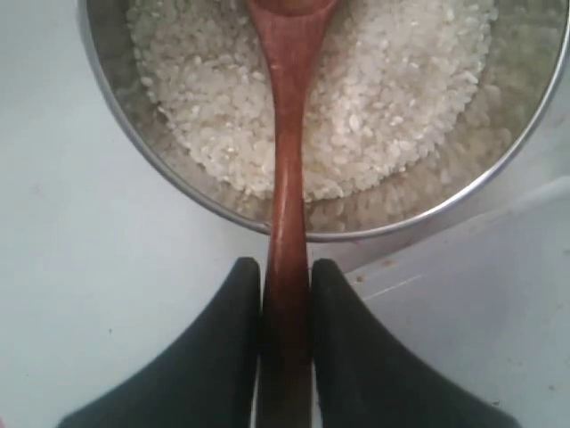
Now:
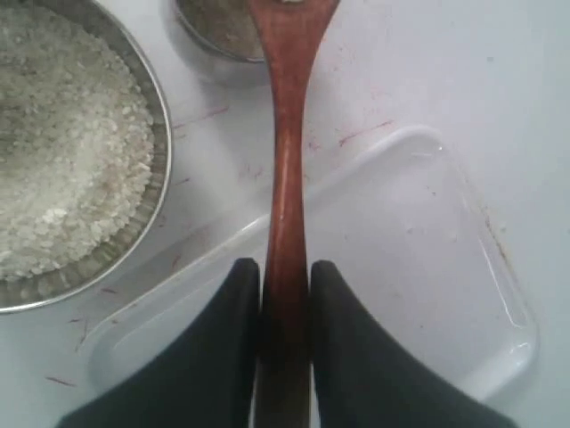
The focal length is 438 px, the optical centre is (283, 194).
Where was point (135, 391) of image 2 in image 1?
on the gripper
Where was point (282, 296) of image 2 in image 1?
moved
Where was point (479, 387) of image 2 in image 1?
out of view
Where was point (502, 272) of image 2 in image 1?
out of view
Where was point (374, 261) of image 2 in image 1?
out of view
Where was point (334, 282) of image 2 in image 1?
on the gripper
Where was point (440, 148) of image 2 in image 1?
out of view
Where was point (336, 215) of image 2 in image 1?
out of view
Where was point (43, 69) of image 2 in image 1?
out of view
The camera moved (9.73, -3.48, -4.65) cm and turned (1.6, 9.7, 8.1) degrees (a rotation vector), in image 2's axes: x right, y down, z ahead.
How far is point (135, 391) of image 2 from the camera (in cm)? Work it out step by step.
Same point in image 1: it moves with the camera, so can't triangulate
Depth by eye ~ 6.5 cm
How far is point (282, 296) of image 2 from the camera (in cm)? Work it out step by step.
Same point in image 1: it moved, so can't triangulate
Depth by eye ~ 10.1 cm
